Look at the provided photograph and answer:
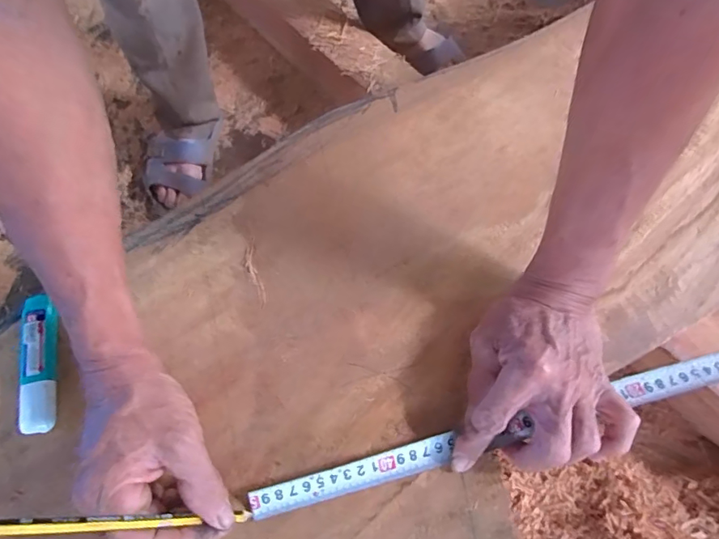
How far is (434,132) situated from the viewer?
1.540ft

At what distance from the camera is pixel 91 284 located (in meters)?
0.295

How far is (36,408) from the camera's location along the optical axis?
0.334 metres

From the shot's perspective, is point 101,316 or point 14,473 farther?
point 14,473

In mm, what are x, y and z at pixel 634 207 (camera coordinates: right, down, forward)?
(177, -40, 320)

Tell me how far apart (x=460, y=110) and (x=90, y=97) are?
1.076 feet

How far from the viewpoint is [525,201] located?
44.3cm

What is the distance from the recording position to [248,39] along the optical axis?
3.208 feet

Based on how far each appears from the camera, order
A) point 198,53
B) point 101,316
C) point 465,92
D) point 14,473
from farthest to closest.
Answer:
1. point 198,53
2. point 465,92
3. point 14,473
4. point 101,316

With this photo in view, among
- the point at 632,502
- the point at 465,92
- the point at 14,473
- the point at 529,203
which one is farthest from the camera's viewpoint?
the point at 632,502

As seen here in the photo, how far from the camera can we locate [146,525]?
0.268 metres

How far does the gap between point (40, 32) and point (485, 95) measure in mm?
379

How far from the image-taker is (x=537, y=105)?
0.486 m

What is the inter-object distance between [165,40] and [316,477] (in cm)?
62.9

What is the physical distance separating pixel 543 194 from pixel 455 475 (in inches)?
10.04

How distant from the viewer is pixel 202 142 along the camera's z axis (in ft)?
2.736

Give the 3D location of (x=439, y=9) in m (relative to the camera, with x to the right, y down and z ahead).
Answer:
(0.165, -0.544, 1.030)

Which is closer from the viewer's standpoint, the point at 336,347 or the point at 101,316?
the point at 101,316

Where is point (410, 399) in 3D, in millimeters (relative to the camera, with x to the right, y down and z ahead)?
(38, 100, 371)

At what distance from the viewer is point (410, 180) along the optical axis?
0.447 meters

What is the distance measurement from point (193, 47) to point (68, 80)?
48.2 centimetres

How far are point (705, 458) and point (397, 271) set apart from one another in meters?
0.614

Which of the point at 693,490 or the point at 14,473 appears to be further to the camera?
the point at 693,490
